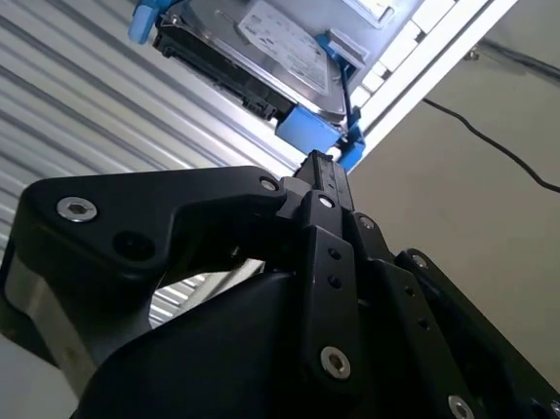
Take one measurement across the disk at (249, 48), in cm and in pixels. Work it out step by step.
True size ≈ 9.2 cm
Endpoints: (180, 4), (344, 110)
Size in the image = √((344 − 180)² + (110 − 4)²) = 195 px
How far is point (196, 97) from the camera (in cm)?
34.0
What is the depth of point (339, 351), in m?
0.07
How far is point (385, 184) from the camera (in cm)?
132.0
